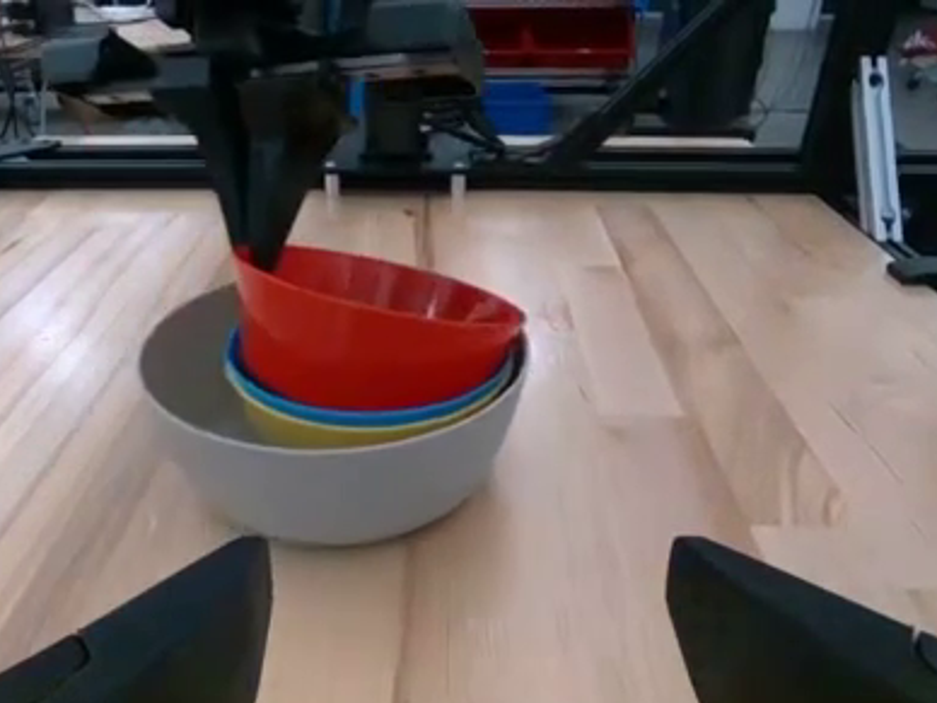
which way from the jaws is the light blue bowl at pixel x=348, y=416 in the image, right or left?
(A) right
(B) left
B
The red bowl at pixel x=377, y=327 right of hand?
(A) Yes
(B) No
B
